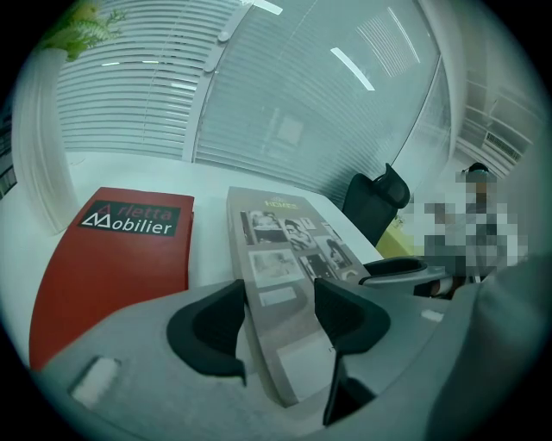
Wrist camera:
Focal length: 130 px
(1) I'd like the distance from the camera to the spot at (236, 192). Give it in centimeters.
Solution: About 16.4 cm
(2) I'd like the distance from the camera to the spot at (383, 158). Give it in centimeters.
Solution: About 63.4 cm
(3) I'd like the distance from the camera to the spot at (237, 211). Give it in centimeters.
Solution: About 14.2 cm
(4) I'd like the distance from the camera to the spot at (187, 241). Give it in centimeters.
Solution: About 13.1 cm
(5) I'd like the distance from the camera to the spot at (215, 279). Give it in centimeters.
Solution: About 15.2 cm
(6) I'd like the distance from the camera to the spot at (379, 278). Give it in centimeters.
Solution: About 11.4 cm
